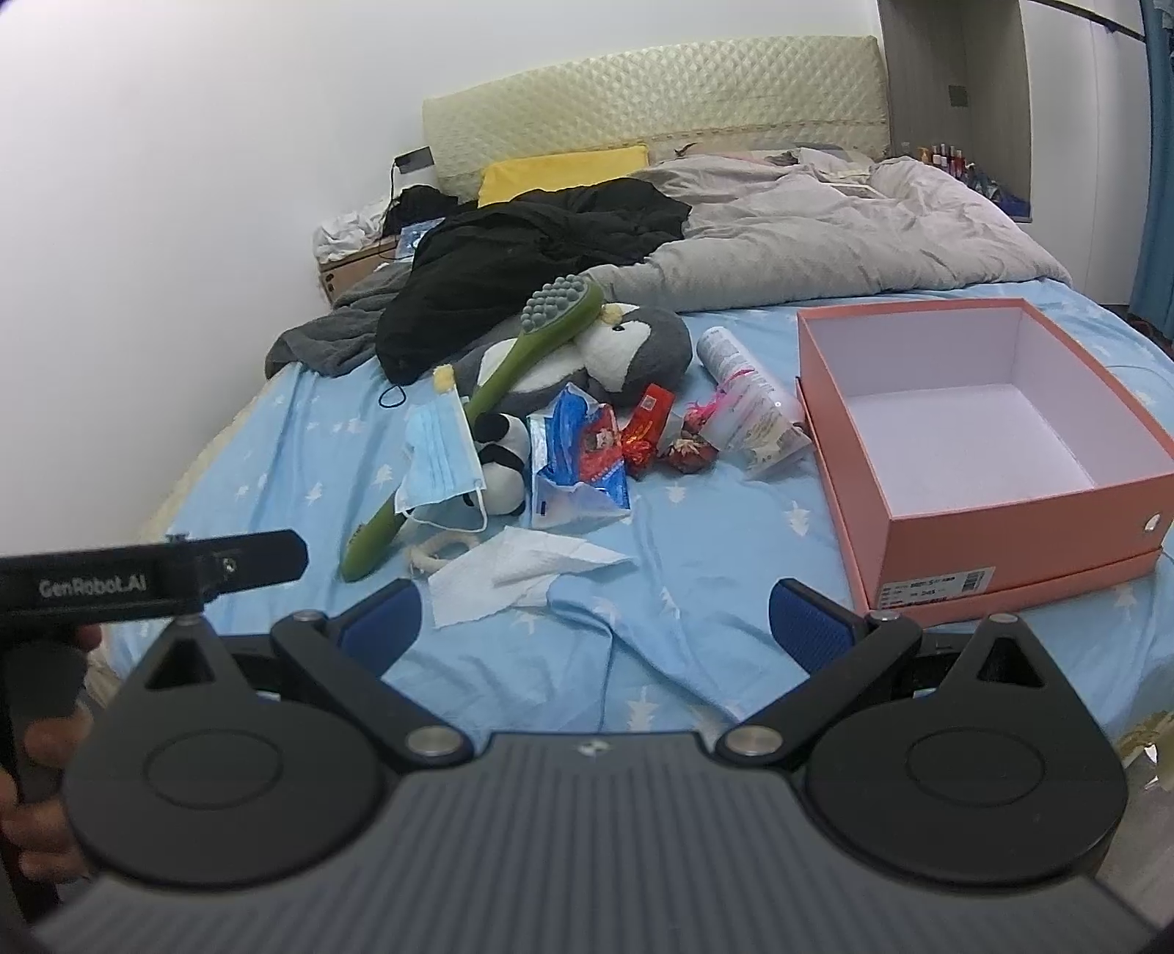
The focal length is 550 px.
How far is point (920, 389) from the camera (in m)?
0.578
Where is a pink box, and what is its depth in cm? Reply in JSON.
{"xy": [992, 472], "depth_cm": 44.5}
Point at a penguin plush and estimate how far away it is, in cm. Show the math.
Location: (499, 435)
Edge pixels: (496, 412), (514, 515)
Size in the image = √((514 - 496)² + (515 - 412)²) = 105 px
True size ≈ 10.6 cm
Distance = focal length × true size / size in the image = 550 × 10.6 / 105 = 55.5 cm
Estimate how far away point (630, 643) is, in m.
0.384
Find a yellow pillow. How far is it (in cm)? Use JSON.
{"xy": [564, 170], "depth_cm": 178.6}
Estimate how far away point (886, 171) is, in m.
1.161
